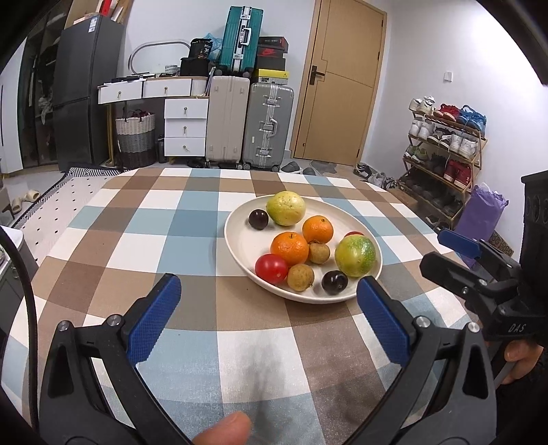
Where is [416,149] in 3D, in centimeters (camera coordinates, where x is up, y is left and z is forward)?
(59.9, -132.9, 148.8)

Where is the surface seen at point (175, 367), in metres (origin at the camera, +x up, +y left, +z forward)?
(-0.128, 0.078, 0.129)

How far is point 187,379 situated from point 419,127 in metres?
2.028

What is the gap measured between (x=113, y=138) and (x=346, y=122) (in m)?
2.527

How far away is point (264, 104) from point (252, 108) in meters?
0.099

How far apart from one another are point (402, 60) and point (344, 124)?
1.186 m

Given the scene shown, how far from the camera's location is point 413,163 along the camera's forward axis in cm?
151.7

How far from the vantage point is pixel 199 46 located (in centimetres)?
123.0

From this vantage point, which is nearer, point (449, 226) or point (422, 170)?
point (449, 226)

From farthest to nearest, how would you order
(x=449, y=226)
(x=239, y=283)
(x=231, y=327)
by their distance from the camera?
(x=449, y=226), (x=239, y=283), (x=231, y=327)

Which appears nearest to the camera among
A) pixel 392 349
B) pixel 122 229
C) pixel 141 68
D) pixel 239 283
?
pixel 392 349

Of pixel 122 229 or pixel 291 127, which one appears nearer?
pixel 122 229

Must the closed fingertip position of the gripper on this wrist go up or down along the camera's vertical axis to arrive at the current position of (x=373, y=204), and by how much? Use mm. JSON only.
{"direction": "up", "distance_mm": 62}

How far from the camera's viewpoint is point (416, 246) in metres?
0.343

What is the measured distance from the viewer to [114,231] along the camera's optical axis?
0.251 m

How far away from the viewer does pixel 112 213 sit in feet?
0.930

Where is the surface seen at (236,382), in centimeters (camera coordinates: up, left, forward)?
(-13.6, 2.6, 13.1)

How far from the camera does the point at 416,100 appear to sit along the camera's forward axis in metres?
1.319

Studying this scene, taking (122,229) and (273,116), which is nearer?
(122,229)

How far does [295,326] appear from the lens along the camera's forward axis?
0.618 ft

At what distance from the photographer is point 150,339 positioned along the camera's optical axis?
6.7 centimetres

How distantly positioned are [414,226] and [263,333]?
1.451 ft

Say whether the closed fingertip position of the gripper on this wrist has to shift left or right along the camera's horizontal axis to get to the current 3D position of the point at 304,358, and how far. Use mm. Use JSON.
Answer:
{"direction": "right", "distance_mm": 33}

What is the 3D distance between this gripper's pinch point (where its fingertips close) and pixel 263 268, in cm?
8.4

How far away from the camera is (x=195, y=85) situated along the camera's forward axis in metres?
1.349

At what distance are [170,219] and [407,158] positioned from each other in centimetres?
196.0

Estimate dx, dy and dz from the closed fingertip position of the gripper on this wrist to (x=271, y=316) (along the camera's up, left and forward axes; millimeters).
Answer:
(-67, -3, 64)
